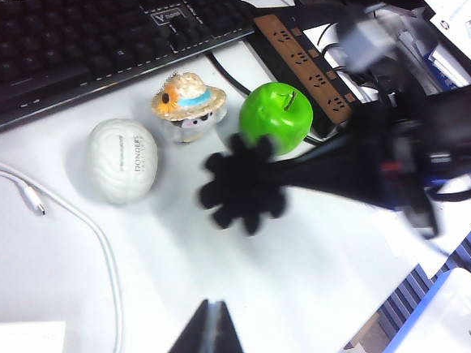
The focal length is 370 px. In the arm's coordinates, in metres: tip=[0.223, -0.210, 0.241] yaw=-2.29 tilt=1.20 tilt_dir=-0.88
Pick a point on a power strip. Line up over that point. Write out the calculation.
Power strip: pixel (307, 69)
Where the gripper would land: below the picture
Error right in the picture ≈ 0.164 m
Error up in the picture ≈ 0.377 m
Picture right, in the arm's axes = (cos(yaw), sin(yaw)) = (cos(-2.29), sin(-2.29)) = (-0.659, -0.752)
Picture up, in the arm's axes = (-sin(yaw), cos(yaw)) = (0.752, -0.659)
Move = error right × picture right + error up × picture up = 0.164 × (-0.659, -0.752) + 0.377 × (0.752, -0.659) = (0.175, -0.372) m
Target = tip + move = (0.223, -0.210) + (0.175, -0.372) = (0.398, -0.582) m
Distance to move = √(0.175² + (-0.372)²) = 0.411 m
Lined up before moving (within 0.02 m)? 0.411 ≥ 0.02, so no
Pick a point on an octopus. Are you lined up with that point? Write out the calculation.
Octopus: pixel (241, 184)
Where the gripper would land: below the picture
Error right in the picture ≈ 0.057 m
Error up in the picture ≈ 0.134 m
Picture right, in the arm's axes = (cos(yaw), sin(yaw)) = (cos(-2.29), sin(-2.29)) = (-0.659, -0.752)
Picture up, in the arm's axes = (-sin(yaw), cos(yaw)) = (0.752, -0.659)
Move = error right × picture right + error up × picture up = 0.057 × (-0.659, -0.752) + 0.134 × (0.752, -0.659) = (0.063, -0.131) m
Target = tip + move = (0.223, -0.210) + (0.063, -0.131) = (0.286, -0.341) m
Distance to move = √(0.063² + (-0.131)²) = 0.145 m
Lined up (within 0.02 m)? 0.145 ≥ 0.02, so no
